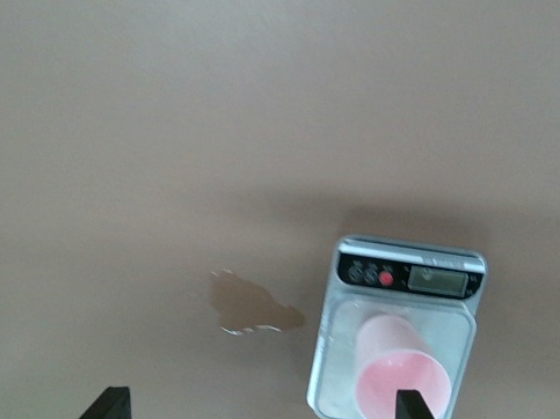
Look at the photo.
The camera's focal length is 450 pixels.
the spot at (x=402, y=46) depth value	0.387 m
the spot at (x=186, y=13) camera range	0.391 m
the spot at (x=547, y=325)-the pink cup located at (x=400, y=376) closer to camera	The pink cup located at (x=400, y=376)
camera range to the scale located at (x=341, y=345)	0.426 m
